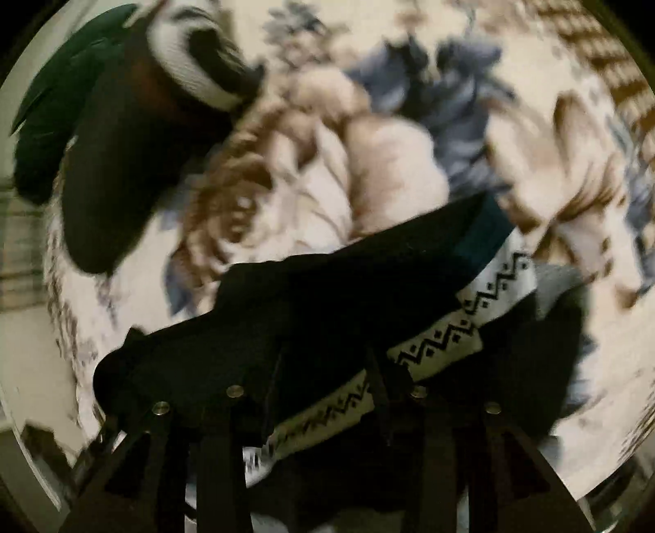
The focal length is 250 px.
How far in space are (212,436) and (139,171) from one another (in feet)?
0.65

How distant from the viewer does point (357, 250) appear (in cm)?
12.2

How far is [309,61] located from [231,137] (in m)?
0.08

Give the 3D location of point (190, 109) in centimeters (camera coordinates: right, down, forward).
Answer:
(-8.9, -11.1, 12.2)

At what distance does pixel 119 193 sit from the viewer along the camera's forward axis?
15.6cm

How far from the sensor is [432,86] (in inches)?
4.19

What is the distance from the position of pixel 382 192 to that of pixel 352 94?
0.223 ft

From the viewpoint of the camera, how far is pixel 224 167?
0.525 ft

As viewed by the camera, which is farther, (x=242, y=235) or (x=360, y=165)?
(x=242, y=235)

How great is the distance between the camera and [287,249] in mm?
149

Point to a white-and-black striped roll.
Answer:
[188, 66]

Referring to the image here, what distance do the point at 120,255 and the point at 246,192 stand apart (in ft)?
0.69

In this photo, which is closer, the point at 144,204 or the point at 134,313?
the point at 144,204

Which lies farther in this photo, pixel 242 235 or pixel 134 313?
pixel 134 313

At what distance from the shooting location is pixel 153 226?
7.84 inches

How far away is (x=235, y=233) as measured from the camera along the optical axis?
0.16 metres

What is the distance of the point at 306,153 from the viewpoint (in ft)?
0.45

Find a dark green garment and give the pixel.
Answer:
(57, 94)

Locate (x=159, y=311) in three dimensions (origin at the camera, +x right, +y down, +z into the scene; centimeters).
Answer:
(-16.0, 3.2, 20.5)
